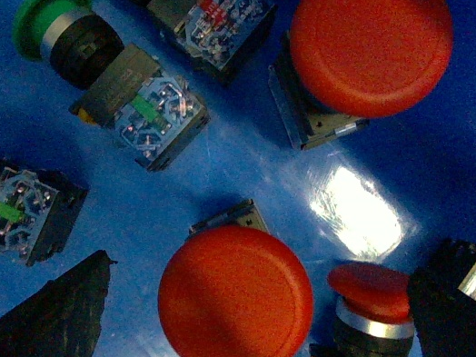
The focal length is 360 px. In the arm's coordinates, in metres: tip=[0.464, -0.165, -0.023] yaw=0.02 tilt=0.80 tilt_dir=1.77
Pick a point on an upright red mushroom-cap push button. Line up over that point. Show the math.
Upright red mushroom-cap push button: pixel (234, 300)
Spot straight below the gripper: (256, 266)
Offset right in the image ≈ -0.004 m
Offset up in the image ≈ -0.009 m
Image right, in the arm's axes = (cos(yaw), sin(yaw)) = (cos(0.02), sin(0.02)) = (1.000, 0.020)
Image up, in the arm's axes = (-sin(yaw), cos(yaw)) = (-0.020, 1.000)
Move = offset right × image right + offset up × image up = -0.004 × (1.000, 0.020) + (-0.009) × (-0.020, 1.000) = (-0.004, -0.009) m
New position = tip + move = (0.464, -0.165) + (-0.004, -0.009) = (0.460, -0.174) m
Length of the move = √((-0.004)² + (-0.009)²) = 0.010 m
Lined up already (within 0.02 m)? 0.010 < 0.02, so yes
